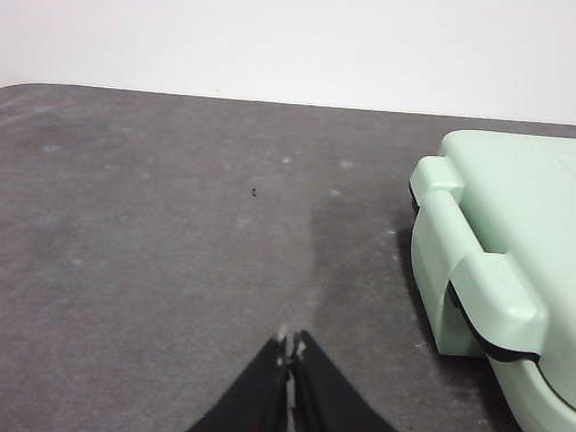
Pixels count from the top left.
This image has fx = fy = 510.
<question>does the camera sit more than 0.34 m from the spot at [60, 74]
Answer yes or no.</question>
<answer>yes</answer>
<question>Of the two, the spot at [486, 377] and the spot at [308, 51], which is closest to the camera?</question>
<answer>the spot at [486, 377]</answer>
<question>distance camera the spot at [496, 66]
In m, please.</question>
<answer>about 0.686 m</answer>
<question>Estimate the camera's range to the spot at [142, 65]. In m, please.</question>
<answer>about 0.676 m</answer>
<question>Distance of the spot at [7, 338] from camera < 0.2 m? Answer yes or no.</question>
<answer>no</answer>
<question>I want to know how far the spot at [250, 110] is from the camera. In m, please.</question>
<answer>about 0.667 m</answer>
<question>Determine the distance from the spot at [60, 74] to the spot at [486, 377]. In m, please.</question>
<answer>about 0.629 m</answer>
